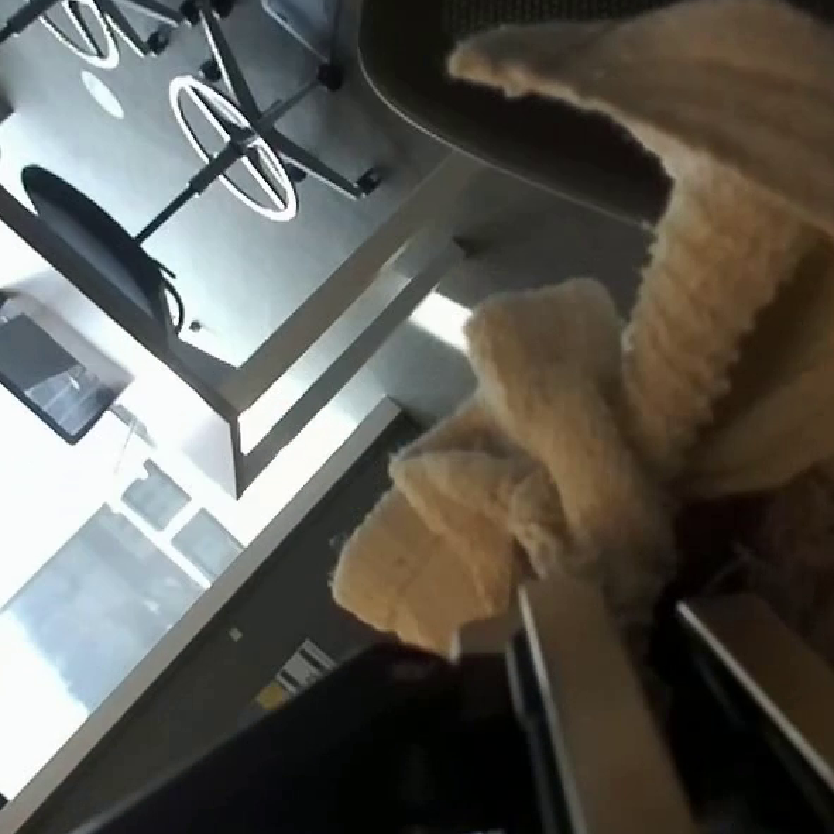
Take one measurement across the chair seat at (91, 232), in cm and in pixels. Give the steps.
True span ≈ 50.4 cm
Edge pixels: (25, 168), (167, 304)
Apparent span = √((167 − 25)² + (304 − 168)²) = 197 px
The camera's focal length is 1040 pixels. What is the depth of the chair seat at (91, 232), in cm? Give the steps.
Distance = focal length × true span / apparent span = 1040 × 50.4 / 197 = 266.1 cm
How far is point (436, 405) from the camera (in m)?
4.09
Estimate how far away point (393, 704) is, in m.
0.11
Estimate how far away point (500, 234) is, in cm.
287.6
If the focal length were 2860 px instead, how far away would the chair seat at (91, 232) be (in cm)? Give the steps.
Distance = focal length × true span / apparent span = 2860 × 50.4 / 197 = 731.7 cm
